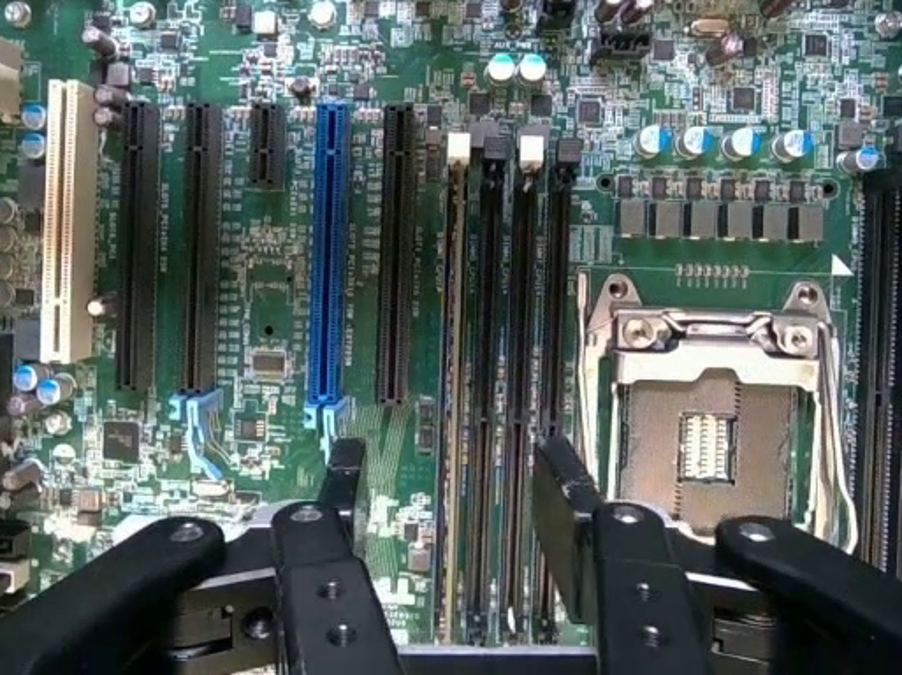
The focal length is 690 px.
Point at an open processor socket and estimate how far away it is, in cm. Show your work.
Location: (709, 438)
Opposite edges: (582, 406), (837, 416)
Size in the image = sqrt((837 - 582)^2 + (416 - 406)^2) = 255 px
Real size: about 7.4 cm
Distance from the camera = focal length * real size / size in the image = 690 * 7.4 / 255 = 20.0 cm
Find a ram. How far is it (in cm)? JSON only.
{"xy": [454, 359], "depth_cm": 21.0}
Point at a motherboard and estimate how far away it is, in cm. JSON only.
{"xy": [257, 289], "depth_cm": 21.7}
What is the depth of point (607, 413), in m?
0.207
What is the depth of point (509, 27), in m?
0.211
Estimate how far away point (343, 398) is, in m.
0.213
